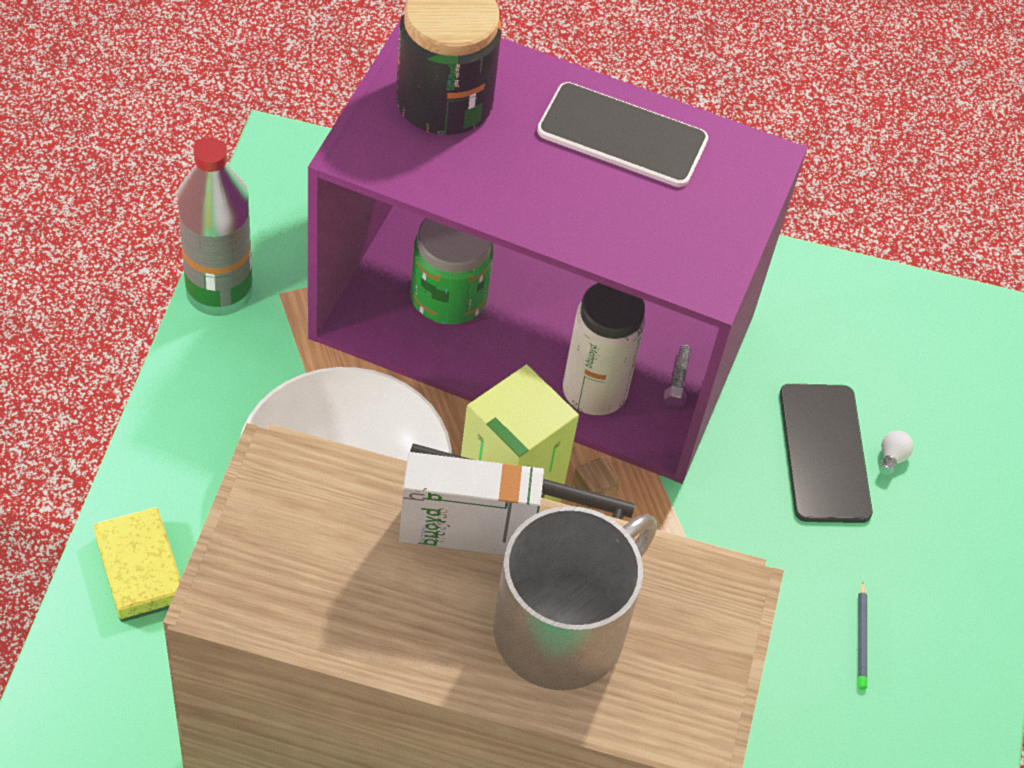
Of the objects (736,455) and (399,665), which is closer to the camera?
(399,665)

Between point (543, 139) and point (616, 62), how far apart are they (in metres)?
1.413

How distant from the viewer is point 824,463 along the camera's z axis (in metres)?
1.861

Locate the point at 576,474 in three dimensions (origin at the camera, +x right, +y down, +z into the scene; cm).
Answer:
(6.0, 8.5, 181.1)

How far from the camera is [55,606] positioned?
1716 millimetres

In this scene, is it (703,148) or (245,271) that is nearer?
(703,148)

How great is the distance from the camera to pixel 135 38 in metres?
3.040

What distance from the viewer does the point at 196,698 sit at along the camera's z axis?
1338 millimetres

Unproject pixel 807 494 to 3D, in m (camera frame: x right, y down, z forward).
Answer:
(0.281, 0.105, 1.840)

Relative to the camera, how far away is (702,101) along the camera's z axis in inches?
120.84

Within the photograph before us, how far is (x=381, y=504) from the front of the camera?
4.348 feet

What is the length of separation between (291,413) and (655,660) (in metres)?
0.637

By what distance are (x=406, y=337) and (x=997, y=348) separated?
0.602 m

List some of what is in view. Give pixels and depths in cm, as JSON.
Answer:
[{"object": "sponge", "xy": [138, 563], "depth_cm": 171.7}, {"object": "jar", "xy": [448, 63], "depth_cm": 163.8}]

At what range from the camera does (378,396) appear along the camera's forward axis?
71.95 inches

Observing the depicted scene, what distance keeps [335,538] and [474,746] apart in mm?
168

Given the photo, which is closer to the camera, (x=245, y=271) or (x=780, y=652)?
(x=780, y=652)

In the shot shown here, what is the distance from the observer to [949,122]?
10.137 feet
